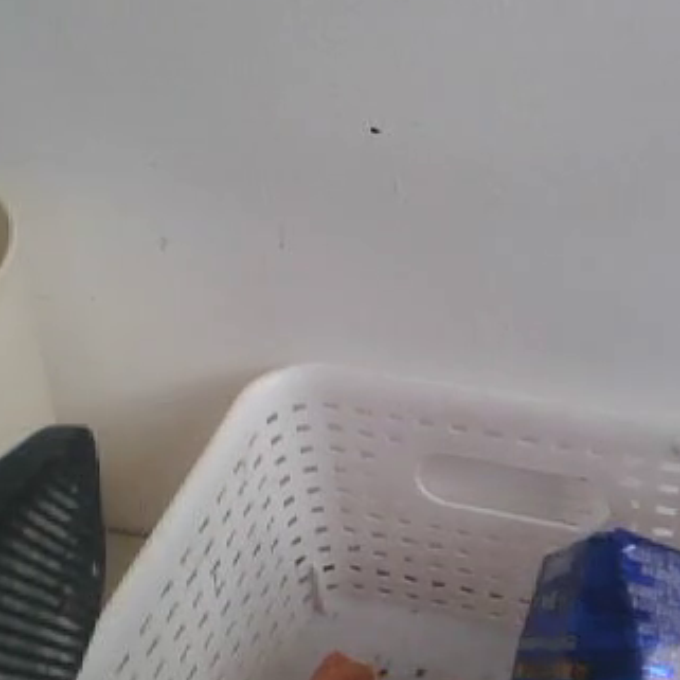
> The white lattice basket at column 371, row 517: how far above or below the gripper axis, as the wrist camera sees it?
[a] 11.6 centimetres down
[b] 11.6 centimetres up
a
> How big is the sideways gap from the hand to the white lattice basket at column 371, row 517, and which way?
1.0 centimetres left.
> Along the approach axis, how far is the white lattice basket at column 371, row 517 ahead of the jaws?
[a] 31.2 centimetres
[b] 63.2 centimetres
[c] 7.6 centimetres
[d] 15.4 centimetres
d
